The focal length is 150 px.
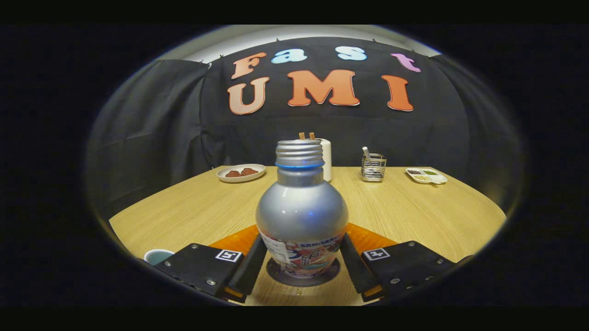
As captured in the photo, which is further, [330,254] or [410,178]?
[410,178]

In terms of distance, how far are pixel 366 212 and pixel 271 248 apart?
0.269 metres

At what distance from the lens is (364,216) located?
0.929 feet

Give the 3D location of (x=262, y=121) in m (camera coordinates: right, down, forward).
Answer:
(-0.200, -0.296, 0.772)

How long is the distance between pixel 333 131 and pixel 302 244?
694mm

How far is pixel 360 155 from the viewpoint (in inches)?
27.73

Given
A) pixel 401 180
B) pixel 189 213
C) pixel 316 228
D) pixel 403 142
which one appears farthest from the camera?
pixel 403 142

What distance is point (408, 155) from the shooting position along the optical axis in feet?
2.074

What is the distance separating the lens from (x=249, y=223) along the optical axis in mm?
285

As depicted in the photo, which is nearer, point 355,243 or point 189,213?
point 355,243

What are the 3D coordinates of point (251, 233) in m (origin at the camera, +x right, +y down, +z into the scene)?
(-0.044, 0.068, 0.118)

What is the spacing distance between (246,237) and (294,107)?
0.741m

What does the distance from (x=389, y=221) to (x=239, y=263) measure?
29.2 centimetres

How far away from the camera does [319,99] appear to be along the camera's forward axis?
26.29 inches

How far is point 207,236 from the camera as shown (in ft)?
0.720

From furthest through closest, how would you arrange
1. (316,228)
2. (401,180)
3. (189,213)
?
(401,180) > (189,213) > (316,228)

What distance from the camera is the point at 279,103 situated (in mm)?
721

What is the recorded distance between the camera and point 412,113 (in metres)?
0.553

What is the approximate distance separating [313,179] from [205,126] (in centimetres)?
109.9

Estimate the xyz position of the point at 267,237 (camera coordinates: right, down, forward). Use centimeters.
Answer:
(-2.3, 5.8, 9.5)

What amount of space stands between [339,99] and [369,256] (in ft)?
2.465

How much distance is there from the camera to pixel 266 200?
101mm

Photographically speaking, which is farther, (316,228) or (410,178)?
(410,178)
